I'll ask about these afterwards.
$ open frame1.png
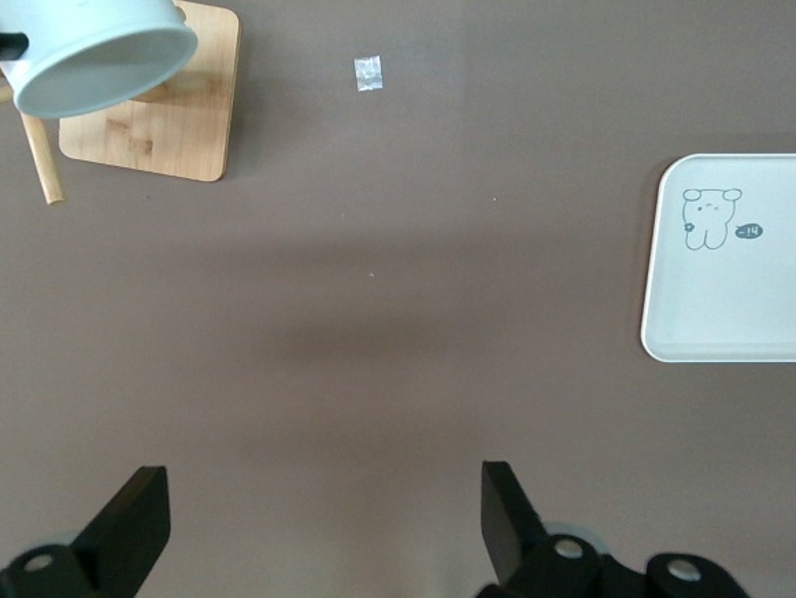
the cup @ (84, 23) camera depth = 23.4 centimetres
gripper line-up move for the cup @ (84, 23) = left: 11.3 centimetres and up: 16.7 centimetres
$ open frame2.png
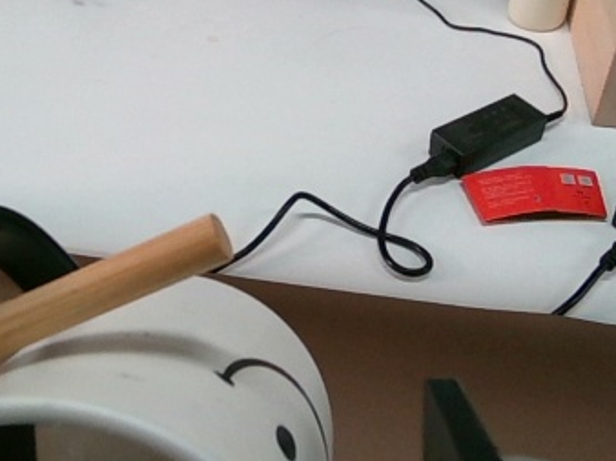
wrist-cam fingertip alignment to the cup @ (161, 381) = left: 1.1 centimetres and up: 1.9 centimetres
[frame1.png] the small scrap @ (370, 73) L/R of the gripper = right
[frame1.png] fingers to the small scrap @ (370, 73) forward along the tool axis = 36.3 centimetres
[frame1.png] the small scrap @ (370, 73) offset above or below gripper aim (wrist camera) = up: 22.4 centimetres
